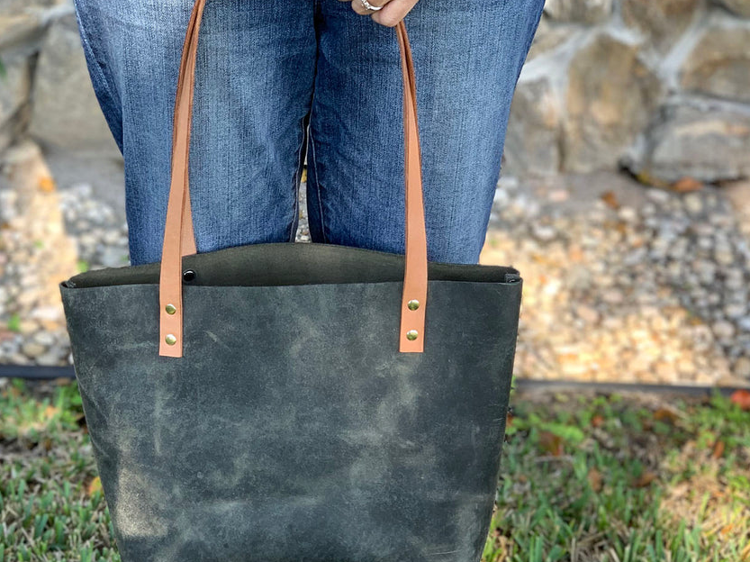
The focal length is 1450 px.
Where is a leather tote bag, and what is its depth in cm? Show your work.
Position in the image: (295, 401)
Edge pixels: (69, 336), (498, 451)
Apparent span = sqrt((498 - 69)**2 + (451 - 336)**2) = 444 px
True span ~ 40.3 cm
Distance from the camera = focal length * true span / apparent span = 1450 * 40.3 / 444 = 131.6 cm
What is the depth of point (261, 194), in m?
1.354
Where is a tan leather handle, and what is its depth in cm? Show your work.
Position in the image: (185, 220)
Edge pixels: (172, 189), (424, 220)
Apparent span = sqrt((424 - 172)**2 + (220 - 189)**2) = 254 px
True span ~ 22.3 cm
Distance from the camera = focal length * true span / apparent span = 1450 * 22.3 / 254 = 127.3 cm
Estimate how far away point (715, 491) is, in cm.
198.8
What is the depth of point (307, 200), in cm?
143.7
